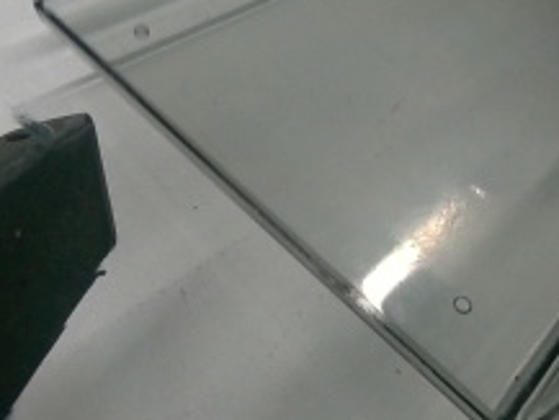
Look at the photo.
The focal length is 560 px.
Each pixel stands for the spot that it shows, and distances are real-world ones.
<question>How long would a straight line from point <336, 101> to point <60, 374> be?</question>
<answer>~3.7 inches</answer>
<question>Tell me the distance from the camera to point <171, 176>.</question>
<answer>~5.3 inches</answer>
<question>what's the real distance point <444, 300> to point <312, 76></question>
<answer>~2.8 inches</answer>
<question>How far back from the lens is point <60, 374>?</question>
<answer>~4.4 inches</answer>
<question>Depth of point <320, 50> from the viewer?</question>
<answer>~6.4 inches</answer>
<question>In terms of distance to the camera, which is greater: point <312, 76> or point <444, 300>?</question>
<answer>point <312, 76></answer>
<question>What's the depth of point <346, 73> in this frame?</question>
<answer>~6.3 inches</answer>
